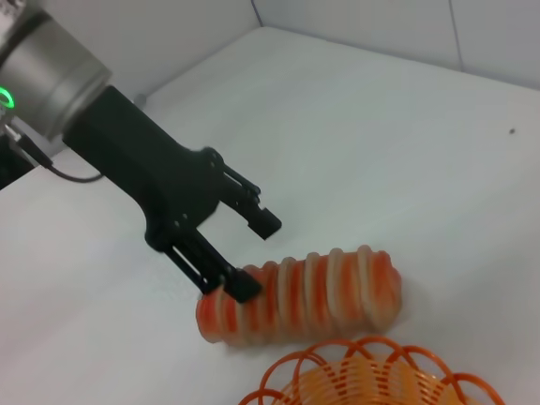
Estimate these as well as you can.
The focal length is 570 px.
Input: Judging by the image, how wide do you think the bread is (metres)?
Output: 0.056 metres.
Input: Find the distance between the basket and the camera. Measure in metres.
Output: 0.309 metres.
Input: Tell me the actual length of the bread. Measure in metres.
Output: 0.138 metres.
